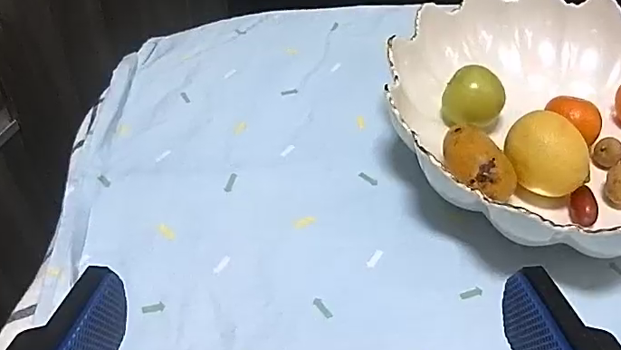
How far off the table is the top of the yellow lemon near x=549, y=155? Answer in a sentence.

It reaches 60 mm.

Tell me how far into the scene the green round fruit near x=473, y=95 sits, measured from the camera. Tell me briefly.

Depth: 393 mm.

